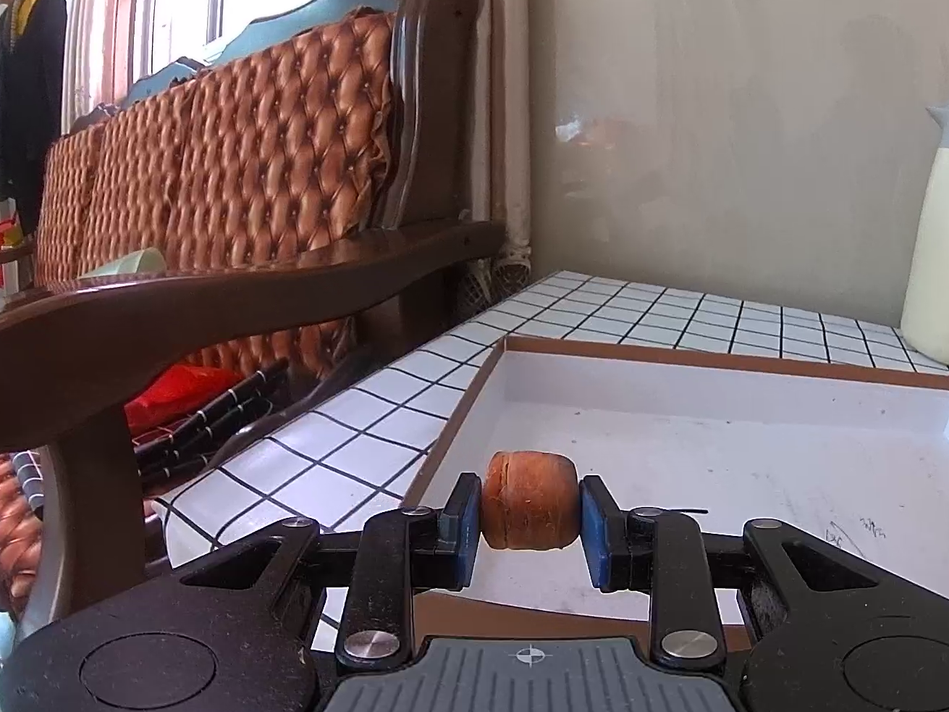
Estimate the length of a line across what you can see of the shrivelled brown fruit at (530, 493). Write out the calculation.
Real span ≈ 2.7 cm
Edge pixels: (530, 451), (530, 549)
Apparent span = 549 − 451 = 98 px
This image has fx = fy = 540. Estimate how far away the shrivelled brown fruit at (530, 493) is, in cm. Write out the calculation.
Depth = focal length × real span / apparent span = 540 × 2.7 / 98 = 14.9 cm
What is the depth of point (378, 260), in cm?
46.5
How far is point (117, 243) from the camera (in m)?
0.849
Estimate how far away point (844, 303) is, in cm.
58.0
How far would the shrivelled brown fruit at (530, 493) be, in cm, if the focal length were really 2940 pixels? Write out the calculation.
Depth = focal length × real span / apparent span = 2940 × 2.7 / 98 = 81.0 cm
